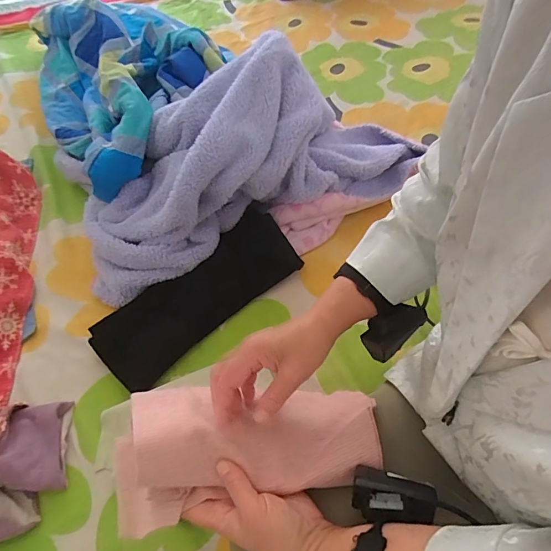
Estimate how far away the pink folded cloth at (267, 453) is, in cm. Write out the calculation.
Edges: (115, 472), (378, 434)
True span ≈ 26.3 cm
Apparent span = √((378 - 115)² + (472 - 434)²) = 266 px
Focal length ≈ 410 px
Depth = focal length × true span / apparent span = 410 × 26.3 / 266 = 40.5 cm
